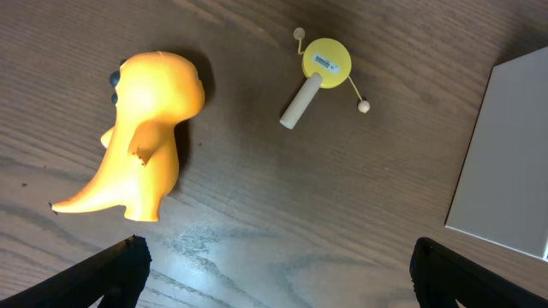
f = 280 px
### I'm trying to tell which is farther from the camera, the yellow dinosaur at pixel (141, 138) or point (187, 44).
Point (187, 44) sits farther back.

### Could you estimate how far point (294, 233) is from the camera?
The depth is 28.0 centimeters.

### Looking at this photo, what's the depth of point (263, 138)?
Depth: 27.9 centimeters.

### Tell me if point (244, 53) is beyond 14 centimeters from the camera.
Yes

### Straight-line distance, the yellow dinosaur at pixel (141, 138) to point (252, 171)?
I'd say 11.1 centimeters.

### Check: point (252, 171) nearer than 60 centimeters to camera?
Yes

